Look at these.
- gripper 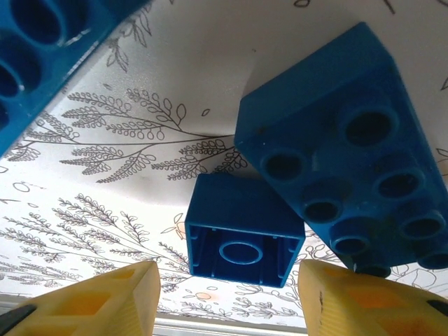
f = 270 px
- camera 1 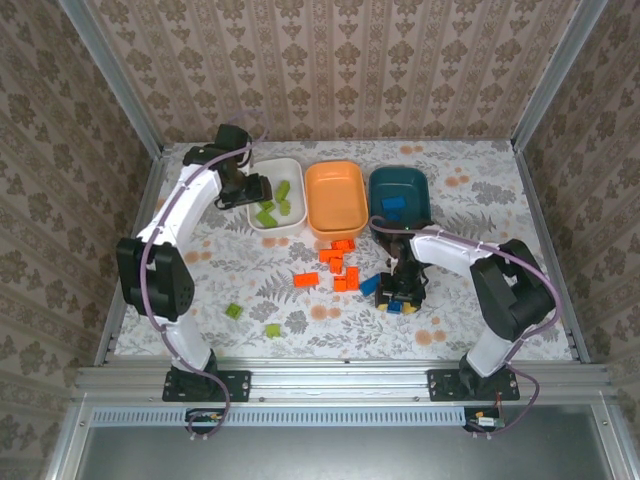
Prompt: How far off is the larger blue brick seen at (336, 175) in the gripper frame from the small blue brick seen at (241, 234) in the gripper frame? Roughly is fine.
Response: It comes to 3 centimetres.

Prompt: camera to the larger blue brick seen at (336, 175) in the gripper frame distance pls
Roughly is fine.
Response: Approximately 6 centimetres.

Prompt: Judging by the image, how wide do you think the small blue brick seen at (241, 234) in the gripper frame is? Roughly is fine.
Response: The small blue brick seen at (241, 234) in the gripper frame: about 3 centimetres.

